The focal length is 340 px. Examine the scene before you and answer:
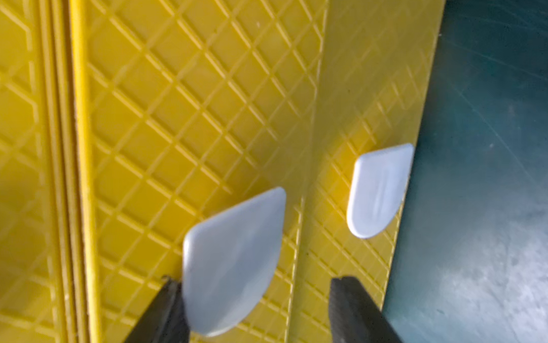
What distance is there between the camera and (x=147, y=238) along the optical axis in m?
0.090

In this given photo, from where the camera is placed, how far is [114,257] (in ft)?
0.282

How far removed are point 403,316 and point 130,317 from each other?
0.493 ft

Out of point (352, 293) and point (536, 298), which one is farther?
point (536, 298)

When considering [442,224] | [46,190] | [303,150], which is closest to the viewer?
[46,190]

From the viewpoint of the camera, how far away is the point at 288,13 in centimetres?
9.0

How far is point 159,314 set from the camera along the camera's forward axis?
8.1 cm

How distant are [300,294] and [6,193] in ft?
0.349

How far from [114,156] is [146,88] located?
16 millimetres

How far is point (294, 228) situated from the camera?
0.412ft

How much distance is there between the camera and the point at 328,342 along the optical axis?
0.172 meters

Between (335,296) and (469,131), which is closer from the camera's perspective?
(335,296)

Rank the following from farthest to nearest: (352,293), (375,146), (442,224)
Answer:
1. (442,224)
2. (375,146)
3. (352,293)

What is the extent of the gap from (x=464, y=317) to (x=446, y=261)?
2.3 centimetres

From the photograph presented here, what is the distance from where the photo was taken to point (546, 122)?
13.1cm

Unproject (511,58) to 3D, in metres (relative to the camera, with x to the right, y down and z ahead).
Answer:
(0.091, -0.041, 0.133)

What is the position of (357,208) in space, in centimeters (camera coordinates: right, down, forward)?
(3.2, 1.2, 14.0)

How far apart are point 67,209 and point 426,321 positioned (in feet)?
0.573

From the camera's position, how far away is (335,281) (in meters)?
0.102

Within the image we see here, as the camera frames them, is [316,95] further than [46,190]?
Yes

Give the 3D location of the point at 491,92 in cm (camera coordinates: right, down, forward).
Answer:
(8.8, -3.1, 14.1)

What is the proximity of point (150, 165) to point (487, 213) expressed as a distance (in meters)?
0.139

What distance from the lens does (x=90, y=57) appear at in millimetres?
65
